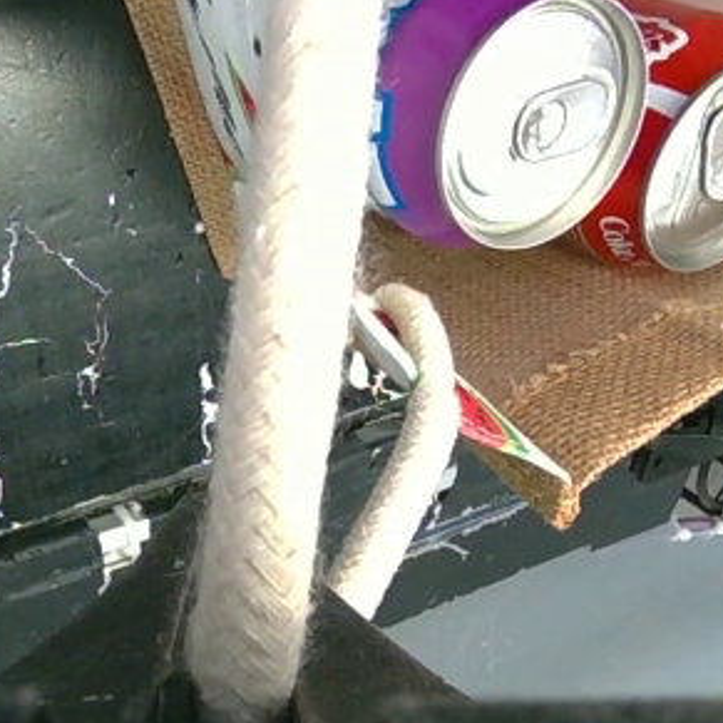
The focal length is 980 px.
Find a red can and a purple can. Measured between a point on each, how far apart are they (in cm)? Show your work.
Red can: at (706, 175), depth ~ 23.3 cm
Purple can: at (515, 75), depth ~ 19.1 cm
Gap in the image plane ~ 5.9 cm
Depth gap = 23.3 - 19.1 = 4.2 cm
Straight-line distance = sqrt(gap in the image plane**2 + depth gap**2) = sqrt(5.9**2 + 4.2**2) = 7.2 cm
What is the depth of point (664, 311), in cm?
23.7
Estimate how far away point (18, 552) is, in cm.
35.1
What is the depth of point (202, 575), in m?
0.083
